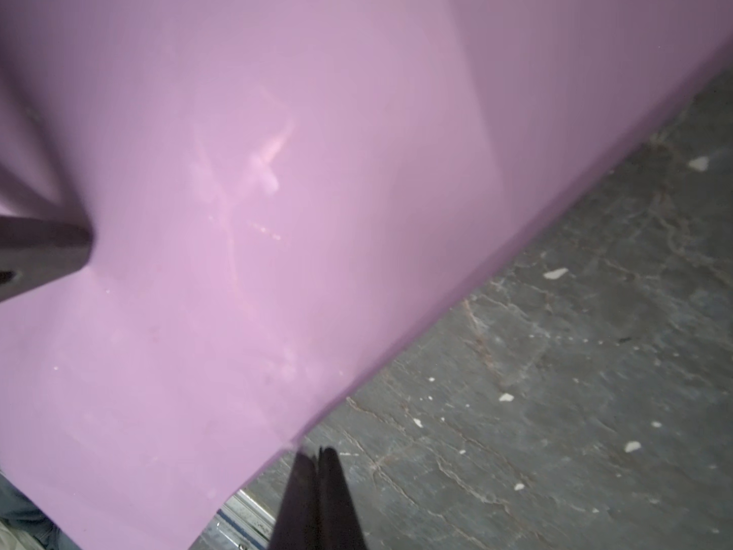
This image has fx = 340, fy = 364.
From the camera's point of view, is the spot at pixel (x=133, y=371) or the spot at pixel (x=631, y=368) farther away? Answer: The spot at pixel (x=631, y=368)
